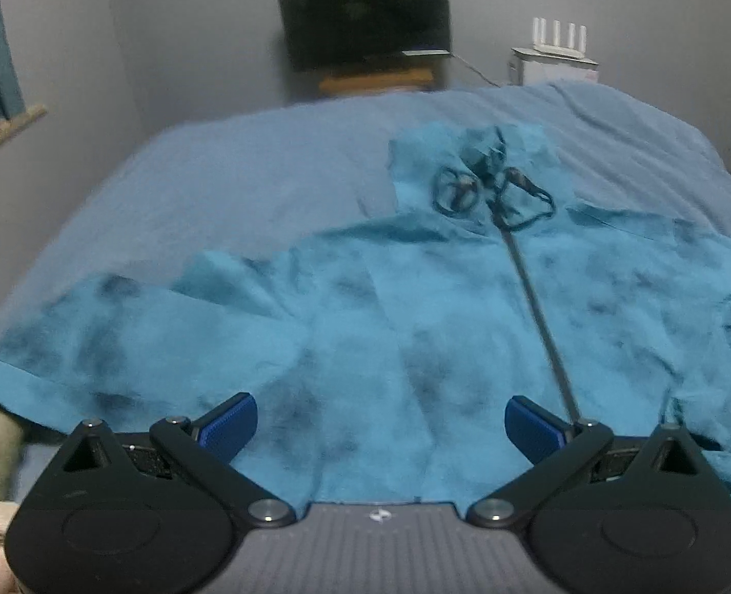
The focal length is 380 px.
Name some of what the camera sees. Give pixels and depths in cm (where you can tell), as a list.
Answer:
- bed (217, 170)
- teal zip-up hoodie (422, 313): 41.2 cm

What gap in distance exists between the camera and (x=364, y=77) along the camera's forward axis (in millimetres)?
1928

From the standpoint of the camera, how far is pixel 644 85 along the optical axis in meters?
1.764

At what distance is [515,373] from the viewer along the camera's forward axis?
1.177 ft

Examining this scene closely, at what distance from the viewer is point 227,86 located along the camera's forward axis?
6.623ft

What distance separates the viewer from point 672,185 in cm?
58.6

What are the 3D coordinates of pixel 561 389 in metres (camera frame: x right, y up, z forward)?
(0.199, -0.093, 0.347)

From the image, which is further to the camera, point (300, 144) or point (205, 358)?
point (300, 144)

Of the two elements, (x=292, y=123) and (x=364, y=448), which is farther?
(x=292, y=123)

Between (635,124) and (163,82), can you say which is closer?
(635,124)

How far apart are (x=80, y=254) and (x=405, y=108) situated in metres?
0.870

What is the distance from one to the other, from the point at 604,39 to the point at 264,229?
2468mm

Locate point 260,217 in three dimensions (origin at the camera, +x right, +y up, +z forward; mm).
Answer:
(-178, 135, 626)

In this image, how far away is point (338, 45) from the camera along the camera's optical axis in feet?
5.959

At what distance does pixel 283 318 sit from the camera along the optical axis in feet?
1.265

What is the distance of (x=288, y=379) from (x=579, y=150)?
77.9 centimetres

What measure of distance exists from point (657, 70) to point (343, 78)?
2.118 meters

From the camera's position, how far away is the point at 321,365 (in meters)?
0.339
